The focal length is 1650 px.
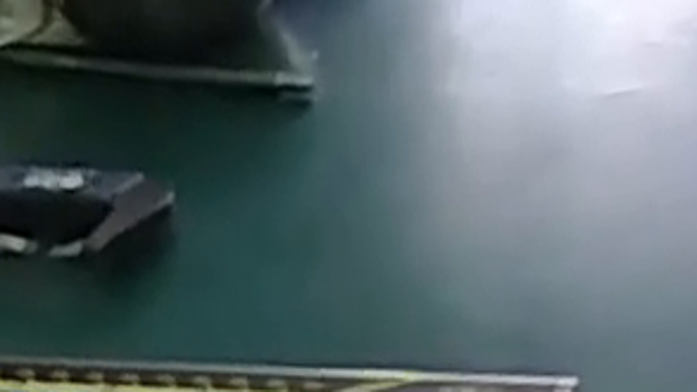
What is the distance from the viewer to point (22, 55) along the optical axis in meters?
0.621

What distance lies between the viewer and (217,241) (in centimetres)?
51.0

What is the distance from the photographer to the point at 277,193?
53.7cm

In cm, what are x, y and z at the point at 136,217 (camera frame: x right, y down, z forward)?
(-6.4, 0.6, 49.8)

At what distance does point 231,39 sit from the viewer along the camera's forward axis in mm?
608

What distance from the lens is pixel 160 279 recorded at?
50.0 cm

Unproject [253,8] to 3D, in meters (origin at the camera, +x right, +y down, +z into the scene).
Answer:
(-0.037, -0.072, 0.636)

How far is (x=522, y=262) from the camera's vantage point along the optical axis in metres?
0.525

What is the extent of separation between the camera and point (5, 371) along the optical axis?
0.435 metres

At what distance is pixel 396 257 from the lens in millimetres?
511

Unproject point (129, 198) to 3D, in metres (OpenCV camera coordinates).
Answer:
(-0.068, 0.001, 0.509)

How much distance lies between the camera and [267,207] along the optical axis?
52.9 centimetres
